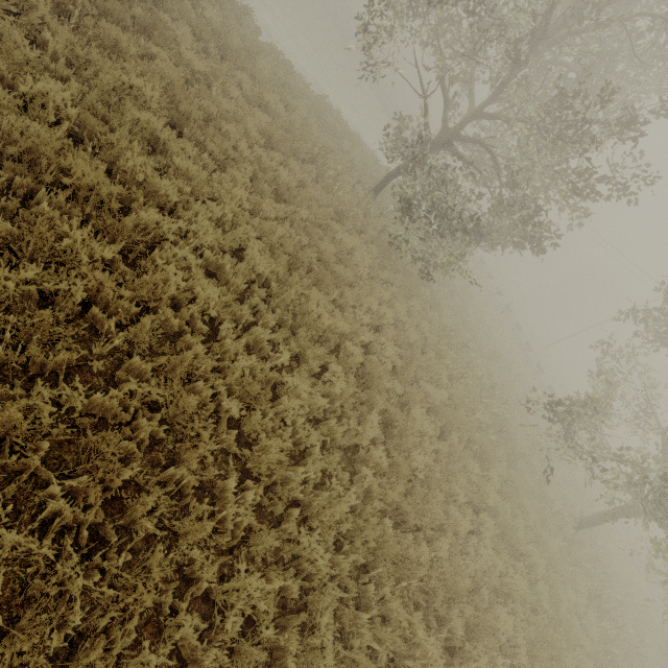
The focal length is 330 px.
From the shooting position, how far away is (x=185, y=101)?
6977mm

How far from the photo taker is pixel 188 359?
4.15m

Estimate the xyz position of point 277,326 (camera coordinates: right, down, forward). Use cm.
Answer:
(-109, -15, 641)

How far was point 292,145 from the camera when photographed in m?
11.0

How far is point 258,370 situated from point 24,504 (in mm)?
2874

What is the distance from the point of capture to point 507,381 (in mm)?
16484

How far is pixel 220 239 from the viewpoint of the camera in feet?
19.7

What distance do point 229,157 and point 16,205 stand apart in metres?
5.20

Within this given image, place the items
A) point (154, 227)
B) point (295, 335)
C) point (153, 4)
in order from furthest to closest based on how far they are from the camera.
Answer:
point (153, 4) → point (295, 335) → point (154, 227)

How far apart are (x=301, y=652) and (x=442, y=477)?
489cm

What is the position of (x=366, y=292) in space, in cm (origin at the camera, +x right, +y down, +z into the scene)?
(94, -118, 952)

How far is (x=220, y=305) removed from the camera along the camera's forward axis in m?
5.21

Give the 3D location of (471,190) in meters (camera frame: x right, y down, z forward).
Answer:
(5.10, -5.33, 12.41)

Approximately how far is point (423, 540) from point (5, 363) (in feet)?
22.0

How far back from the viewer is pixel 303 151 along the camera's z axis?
1198cm

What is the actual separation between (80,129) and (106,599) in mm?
6173

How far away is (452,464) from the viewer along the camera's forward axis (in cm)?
789

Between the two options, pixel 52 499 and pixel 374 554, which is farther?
pixel 374 554

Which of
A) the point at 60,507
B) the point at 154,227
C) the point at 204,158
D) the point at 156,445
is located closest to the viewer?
the point at 60,507

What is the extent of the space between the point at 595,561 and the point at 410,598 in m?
12.2

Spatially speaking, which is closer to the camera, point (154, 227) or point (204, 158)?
point (154, 227)

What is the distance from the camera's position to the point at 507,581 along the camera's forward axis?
753cm
